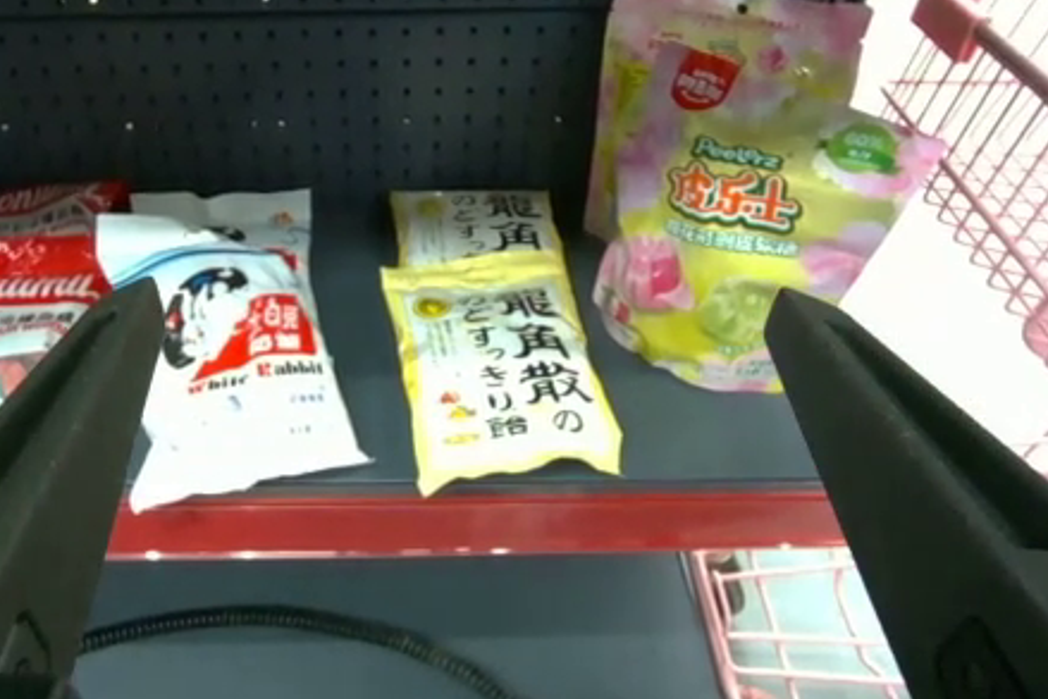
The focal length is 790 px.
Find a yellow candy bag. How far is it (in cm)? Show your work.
Location: (504, 392)
Endpoints: (406, 388), (587, 356)
Size in pixels = √((587 - 406)² + (388 - 356)²) = 184 px
True size ≈ 11.6 cm
Distance = focal length · true size / size in pixels = 790 · 11.6 / 184 = 49.8 cm
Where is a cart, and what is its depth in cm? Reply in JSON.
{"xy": [1037, 82], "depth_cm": 39.4}
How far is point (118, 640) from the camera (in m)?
0.73
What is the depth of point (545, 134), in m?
0.59
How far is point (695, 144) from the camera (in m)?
0.45
